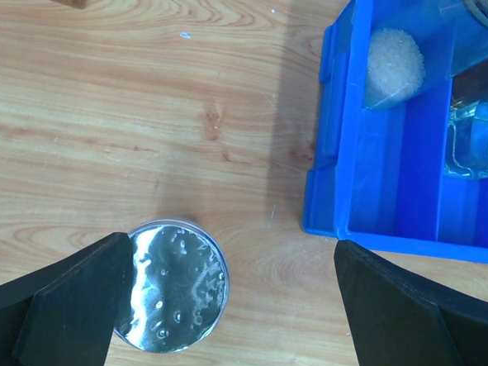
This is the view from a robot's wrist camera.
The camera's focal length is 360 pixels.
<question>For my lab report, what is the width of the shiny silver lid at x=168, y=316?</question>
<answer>4.0 centimetres.</answer>
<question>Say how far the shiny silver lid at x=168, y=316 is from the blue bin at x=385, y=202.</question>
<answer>24.5 centimetres.</answer>
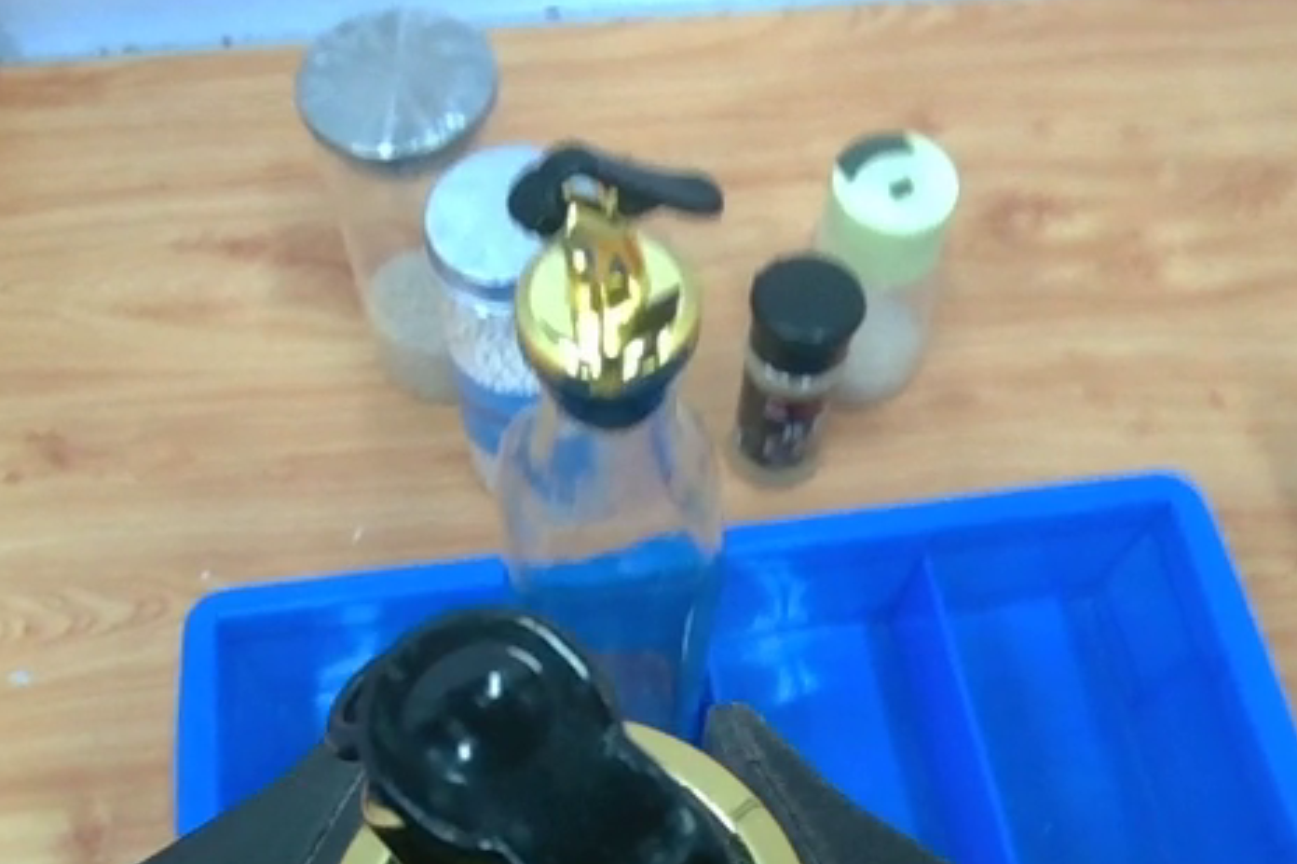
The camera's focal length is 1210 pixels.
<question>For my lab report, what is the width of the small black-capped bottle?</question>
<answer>3.6 centimetres.</answer>
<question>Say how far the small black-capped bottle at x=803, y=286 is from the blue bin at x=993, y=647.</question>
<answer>16.1 centimetres.</answer>
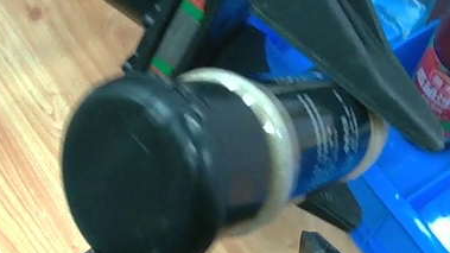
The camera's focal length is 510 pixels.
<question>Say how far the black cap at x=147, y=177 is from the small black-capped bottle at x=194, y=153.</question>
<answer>1.1 centimetres.</answer>
